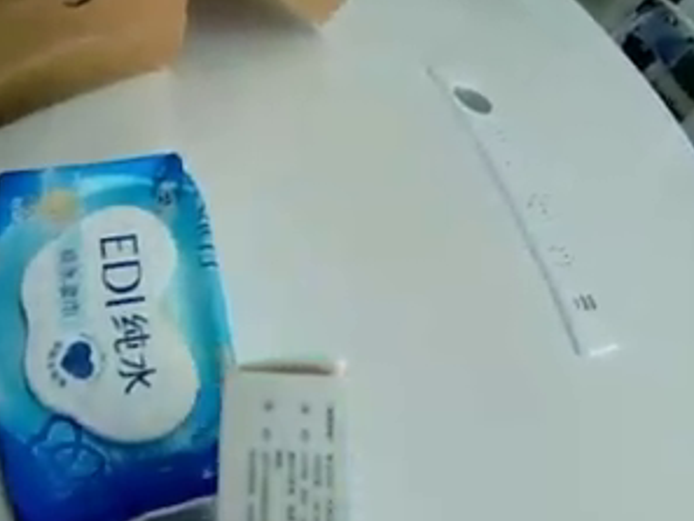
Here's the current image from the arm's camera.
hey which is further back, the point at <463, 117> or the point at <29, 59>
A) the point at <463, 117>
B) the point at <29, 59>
A
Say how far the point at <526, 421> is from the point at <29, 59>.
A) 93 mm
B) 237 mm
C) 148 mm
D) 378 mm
D
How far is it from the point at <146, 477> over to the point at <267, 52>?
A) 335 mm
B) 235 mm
A
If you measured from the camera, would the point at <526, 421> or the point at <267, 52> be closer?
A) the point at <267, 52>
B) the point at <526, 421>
B
